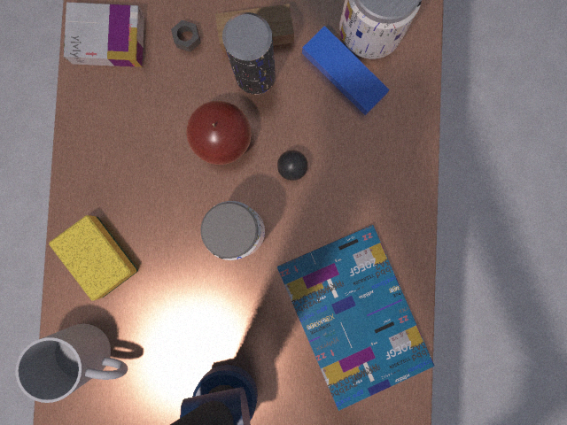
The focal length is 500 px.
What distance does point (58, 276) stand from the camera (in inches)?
25.91

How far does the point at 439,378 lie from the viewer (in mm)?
1276

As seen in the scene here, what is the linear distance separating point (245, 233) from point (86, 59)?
319mm

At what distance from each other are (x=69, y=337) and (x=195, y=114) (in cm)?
29.3

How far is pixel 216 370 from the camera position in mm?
623

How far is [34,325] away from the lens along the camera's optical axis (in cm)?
129.8

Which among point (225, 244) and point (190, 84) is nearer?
point (225, 244)

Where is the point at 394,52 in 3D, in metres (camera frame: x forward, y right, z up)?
(0.667, 0.151, 0.217)

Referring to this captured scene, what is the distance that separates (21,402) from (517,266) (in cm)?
131.4

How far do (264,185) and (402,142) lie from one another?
0.194 m

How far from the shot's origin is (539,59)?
1.316m

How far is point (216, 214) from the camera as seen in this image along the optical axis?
54.6 centimetres

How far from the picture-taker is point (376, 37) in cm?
59.2

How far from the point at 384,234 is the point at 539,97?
92.8 centimetres

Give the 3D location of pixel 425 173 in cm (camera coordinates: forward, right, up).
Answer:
(65.8, 19.1, 5.3)

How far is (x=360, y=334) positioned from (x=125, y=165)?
37.5cm

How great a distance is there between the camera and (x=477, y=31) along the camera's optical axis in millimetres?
1322

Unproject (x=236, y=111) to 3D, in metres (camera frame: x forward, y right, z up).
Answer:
(0.607, -0.056, 0.122)

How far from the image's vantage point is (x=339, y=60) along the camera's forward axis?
647 millimetres
